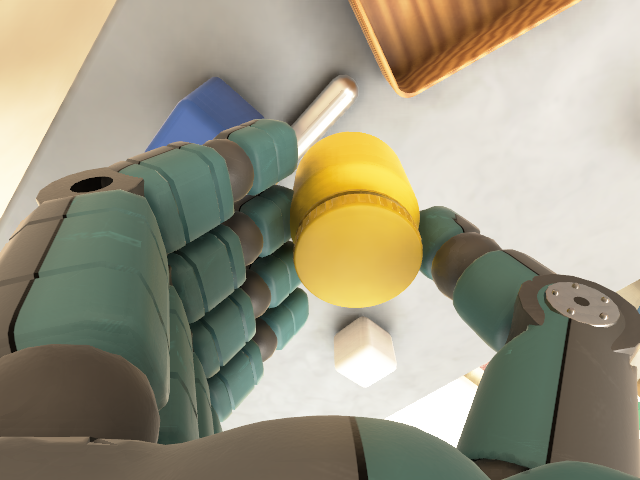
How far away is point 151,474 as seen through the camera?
34 millimetres

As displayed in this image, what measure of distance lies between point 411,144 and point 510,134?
77mm

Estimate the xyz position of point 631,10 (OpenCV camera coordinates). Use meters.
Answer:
(0.207, -0.152, 0.247)

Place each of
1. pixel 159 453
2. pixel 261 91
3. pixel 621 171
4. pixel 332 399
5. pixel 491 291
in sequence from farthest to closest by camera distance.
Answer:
1. pixel 332 399
2. pixel 621 171
3. pixel 261 91
4. pixel 491 291
5. pixel 159 453

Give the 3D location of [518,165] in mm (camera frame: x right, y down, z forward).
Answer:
(164, -62, 307)

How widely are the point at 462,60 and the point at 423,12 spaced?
54 mm

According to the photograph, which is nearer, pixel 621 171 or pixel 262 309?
pixel 262 309

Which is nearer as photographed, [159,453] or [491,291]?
[159,453]

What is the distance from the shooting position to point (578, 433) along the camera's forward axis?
0.246 ft

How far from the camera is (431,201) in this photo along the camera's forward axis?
32.6 cm

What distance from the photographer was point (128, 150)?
301mm

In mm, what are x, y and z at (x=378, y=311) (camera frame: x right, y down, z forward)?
(63, 77, 399)

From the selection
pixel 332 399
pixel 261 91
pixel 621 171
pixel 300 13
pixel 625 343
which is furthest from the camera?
pixel 332 399

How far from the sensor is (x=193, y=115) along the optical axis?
0.208m

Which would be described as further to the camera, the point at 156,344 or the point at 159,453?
the point at 156,344

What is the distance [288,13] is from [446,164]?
16.5cm

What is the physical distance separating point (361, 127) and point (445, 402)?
166.2 centimetres

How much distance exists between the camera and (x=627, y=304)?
0.107m

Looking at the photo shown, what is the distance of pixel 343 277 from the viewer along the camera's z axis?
14.0 centimetres

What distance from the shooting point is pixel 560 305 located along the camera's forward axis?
0.105 meters

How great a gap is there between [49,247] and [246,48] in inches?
9.30

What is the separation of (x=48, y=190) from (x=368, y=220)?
0.298ft

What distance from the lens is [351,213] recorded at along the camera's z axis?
125 millimetres
